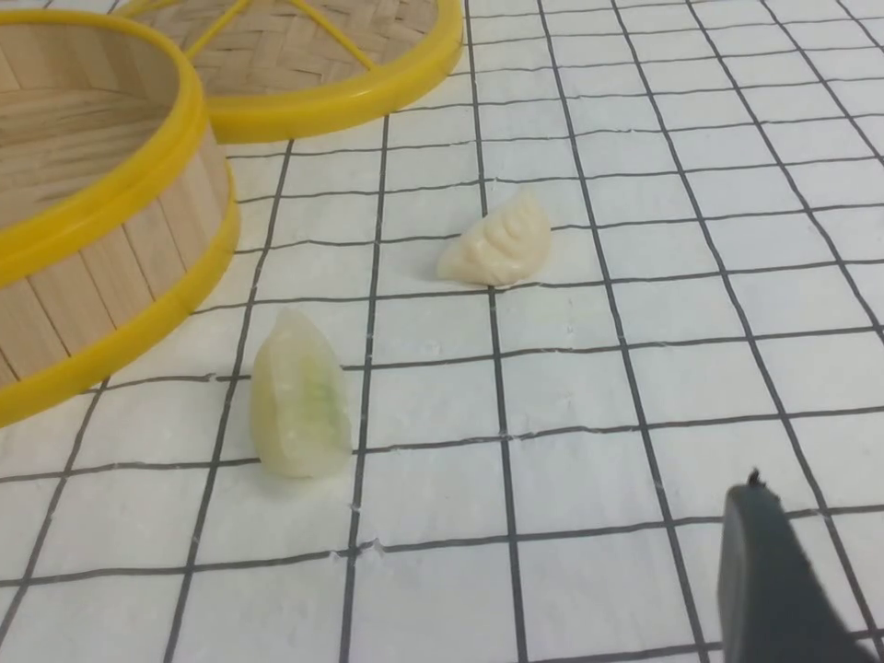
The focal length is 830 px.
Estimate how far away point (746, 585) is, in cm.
8.9
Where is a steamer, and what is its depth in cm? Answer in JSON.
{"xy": [72, 217], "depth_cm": 28.2}
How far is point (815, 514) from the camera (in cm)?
26.0
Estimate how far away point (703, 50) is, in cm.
50.4
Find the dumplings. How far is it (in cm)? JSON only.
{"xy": [299, 398], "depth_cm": 27.6}
